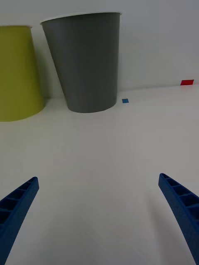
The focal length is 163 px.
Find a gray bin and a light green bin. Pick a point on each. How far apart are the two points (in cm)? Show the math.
Gray bin: pixel (85, 62), depth ~ 38.3 cm
Light green bin: pixel (18, 73), depth ~ 41.4 cm
Gap in the image plane ~ 17.3 cm
Depth gap = 41.4 - 38.3 = 3.1 cm
Straight-line distance = sqrt(gap in the image plane**2 + depth gap**2) = sqrt(17.3**2 + 3.1**2) = 17.6 cm
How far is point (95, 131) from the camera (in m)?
0.368
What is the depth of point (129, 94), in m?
0.560
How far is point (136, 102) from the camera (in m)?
0.495
